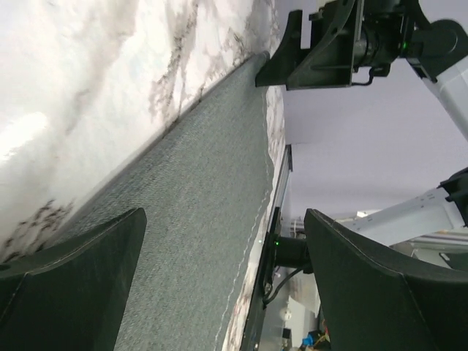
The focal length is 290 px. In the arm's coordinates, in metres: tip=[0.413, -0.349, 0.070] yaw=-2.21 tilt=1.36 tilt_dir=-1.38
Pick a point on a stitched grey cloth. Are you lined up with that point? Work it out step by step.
Stitched grey cloth: pixel (202, 186)
Spot straight below the gripper: (141, 210)
Error right in the image ≈ 0.082 m
Error up in the image ≈ 0.006 m
Image right, in the arm's axes = (cos(yaw), sin(yaw)) = (cos(-2.21), sin(-2.21)) = (-0.597, -0.803)
Image up, in the arm's axes = (-sin(yaw), cos(yaw)) = (0.803, -0.597)
Move = error right × image right + error up × image up = 0.082 × (-0.597, -0.803) + 0.006 × (0.803, -0.597) = (-0.044, -0.069) m
Goal = tip + move = (0.413, -0.349) + (-0.044, -0.069) = (0.369, -0.418) m
Length of the move = √((-0.044)² + (-0.069)²) = 0.082 m
Lined up (within 0.02 m)? 0.082 ≥ 0.02, so no
